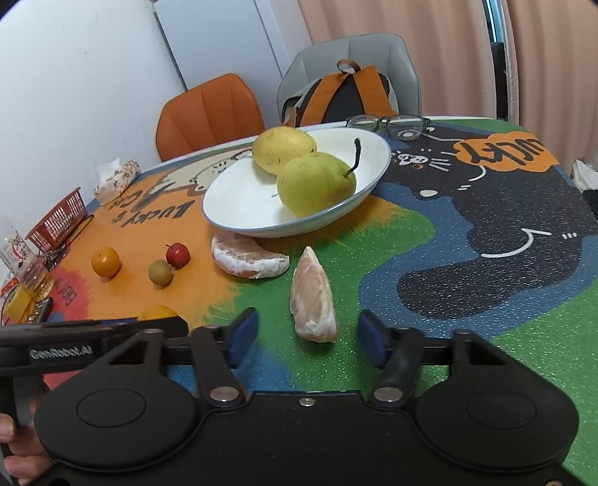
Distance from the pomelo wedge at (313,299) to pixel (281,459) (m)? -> Approximately 0.116 meters
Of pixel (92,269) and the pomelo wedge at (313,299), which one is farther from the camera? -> Pixel (92,269)
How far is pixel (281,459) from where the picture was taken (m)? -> Approximately 0.039 meters
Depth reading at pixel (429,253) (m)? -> Approximately 0.199 meters
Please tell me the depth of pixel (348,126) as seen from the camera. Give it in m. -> Approximately 0.414 meters
